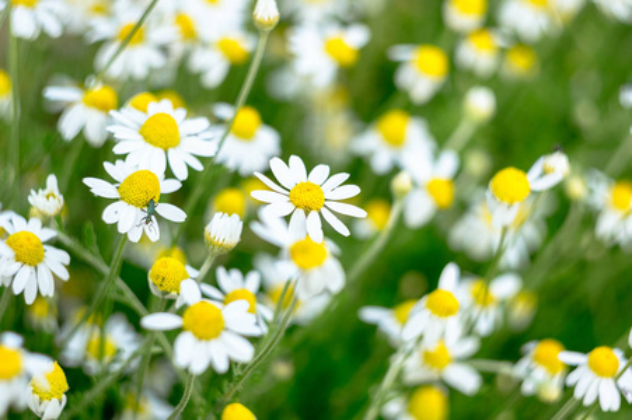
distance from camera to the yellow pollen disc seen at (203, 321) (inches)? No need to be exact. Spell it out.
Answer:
Ten inches
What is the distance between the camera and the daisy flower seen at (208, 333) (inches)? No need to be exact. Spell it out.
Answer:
Ten inches
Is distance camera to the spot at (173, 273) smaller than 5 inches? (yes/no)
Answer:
No
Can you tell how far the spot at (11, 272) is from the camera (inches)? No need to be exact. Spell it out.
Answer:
Eleven inches
